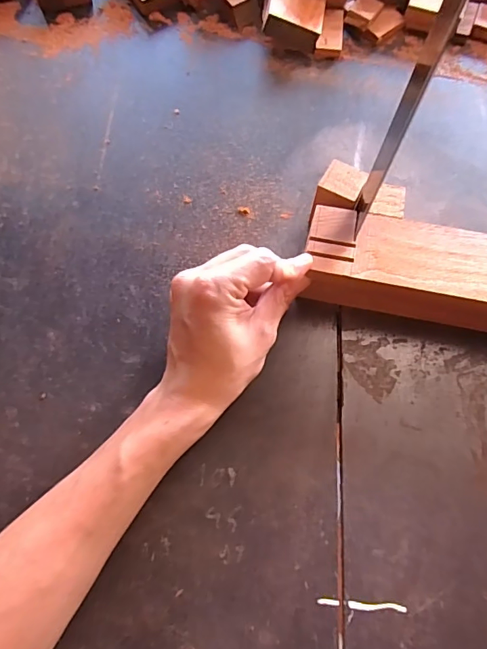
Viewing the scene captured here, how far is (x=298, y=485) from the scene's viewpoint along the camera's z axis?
12.99 inches

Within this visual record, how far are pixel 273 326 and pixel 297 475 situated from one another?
11.1 cm

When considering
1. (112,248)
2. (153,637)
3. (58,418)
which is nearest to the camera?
(153,637)

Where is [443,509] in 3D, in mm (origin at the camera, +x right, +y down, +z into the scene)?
(142, 131, 323)

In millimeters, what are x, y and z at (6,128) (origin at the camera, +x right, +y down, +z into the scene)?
(-224, -185, 428)

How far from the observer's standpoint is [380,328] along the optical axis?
14.49 inches

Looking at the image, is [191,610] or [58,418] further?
[58,418]

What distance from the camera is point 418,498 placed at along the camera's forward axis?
32.5 cm

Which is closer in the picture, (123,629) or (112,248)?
(123,629)

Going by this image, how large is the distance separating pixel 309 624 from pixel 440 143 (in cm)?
40.9

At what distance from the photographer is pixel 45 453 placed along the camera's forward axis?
0.34 meters

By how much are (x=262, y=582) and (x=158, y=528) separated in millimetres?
80

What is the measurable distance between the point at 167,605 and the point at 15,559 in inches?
4.16

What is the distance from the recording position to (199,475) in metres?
0.33

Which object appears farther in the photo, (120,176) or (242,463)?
(120,176)

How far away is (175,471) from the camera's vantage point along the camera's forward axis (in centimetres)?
33.2

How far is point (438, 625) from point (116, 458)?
23.9 centimetres

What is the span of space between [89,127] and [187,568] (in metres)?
0.39

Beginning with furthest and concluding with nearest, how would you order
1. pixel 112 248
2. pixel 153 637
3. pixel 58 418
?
pixel 112 248
pixel 58 418
pixel 153 637

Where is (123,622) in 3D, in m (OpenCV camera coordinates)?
(-0.080, 0.197, 0.302)

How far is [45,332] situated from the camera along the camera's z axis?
0.37m

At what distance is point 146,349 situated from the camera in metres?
0.36

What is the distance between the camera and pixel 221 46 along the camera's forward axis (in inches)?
18.35
